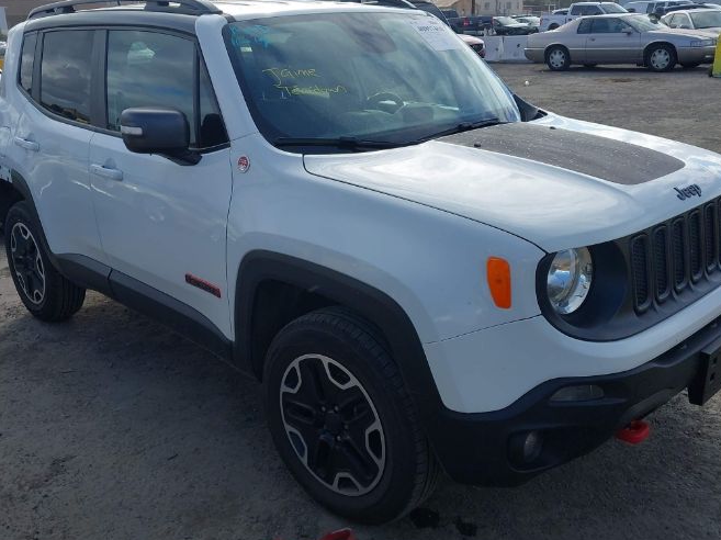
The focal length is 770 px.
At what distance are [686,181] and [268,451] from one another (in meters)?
2.14

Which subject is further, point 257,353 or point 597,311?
point 257,353

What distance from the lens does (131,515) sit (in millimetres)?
3180

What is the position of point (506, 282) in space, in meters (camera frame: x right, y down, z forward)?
(0.44, 0.04, 2.35)

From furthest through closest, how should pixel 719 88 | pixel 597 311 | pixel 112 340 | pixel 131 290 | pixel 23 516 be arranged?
pixel 719 88 → pixel 112 340 → pixel 131 290 → pixel 23 516 → pixel 597 311

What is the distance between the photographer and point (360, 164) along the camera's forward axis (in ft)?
9.62

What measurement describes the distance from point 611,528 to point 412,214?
4.86 feet

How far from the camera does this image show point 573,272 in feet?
8.25

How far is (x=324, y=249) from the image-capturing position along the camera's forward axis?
2.72m

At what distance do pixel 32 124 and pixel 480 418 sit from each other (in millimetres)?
3419

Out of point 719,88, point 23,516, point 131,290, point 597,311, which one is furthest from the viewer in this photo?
point 719,88

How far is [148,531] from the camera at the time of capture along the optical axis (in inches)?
121

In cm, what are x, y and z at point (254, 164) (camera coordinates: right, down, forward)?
(-42, -42, 305)

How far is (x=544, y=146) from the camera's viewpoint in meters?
3.17

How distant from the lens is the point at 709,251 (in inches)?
119

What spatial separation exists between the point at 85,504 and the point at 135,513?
0.81 feet

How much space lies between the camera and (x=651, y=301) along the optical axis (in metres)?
2.65

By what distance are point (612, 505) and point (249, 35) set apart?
2.49 metres

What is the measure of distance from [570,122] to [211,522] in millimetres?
2586

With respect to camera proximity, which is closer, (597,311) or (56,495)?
(597,311)

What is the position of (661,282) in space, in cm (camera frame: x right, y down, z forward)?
(106, 4, 272)

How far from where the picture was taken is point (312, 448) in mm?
3083
